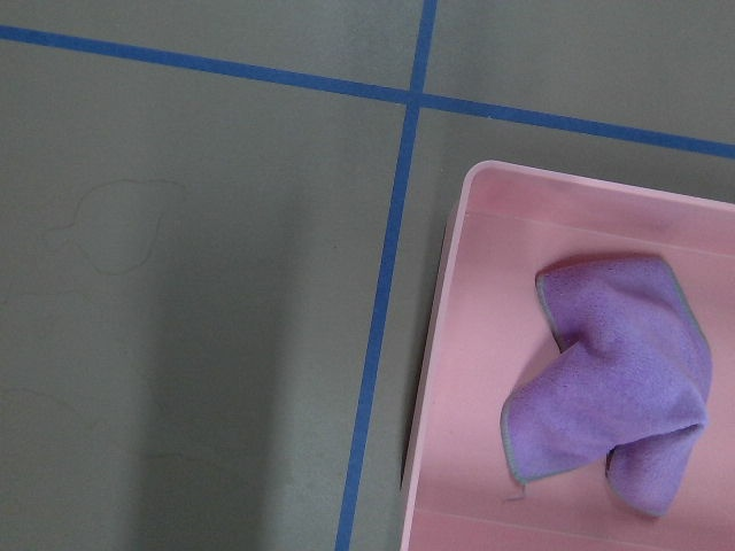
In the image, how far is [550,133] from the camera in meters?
0.39

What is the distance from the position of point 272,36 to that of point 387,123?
10.6 cm

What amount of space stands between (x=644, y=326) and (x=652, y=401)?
0.159 feet

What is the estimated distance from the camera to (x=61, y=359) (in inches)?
15.15

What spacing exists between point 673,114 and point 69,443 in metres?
0.51

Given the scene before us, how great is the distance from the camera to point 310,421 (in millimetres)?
386

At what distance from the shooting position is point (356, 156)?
391mm

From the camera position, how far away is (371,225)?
0.39 meters

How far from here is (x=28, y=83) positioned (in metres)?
0.39

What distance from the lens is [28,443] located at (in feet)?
1.26

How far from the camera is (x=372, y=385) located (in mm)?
387

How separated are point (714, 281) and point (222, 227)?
0.36m

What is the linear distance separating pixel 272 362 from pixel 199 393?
2.27 inches

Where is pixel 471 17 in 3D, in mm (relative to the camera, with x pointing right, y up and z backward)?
(76, 190, -394)

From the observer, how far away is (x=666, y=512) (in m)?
0.39

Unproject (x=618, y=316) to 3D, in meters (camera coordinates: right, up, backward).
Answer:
(0.154, -0.026, -0.328)

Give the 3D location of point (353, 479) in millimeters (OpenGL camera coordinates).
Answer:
(-11, -149, -386)

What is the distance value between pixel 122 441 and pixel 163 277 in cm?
12.2
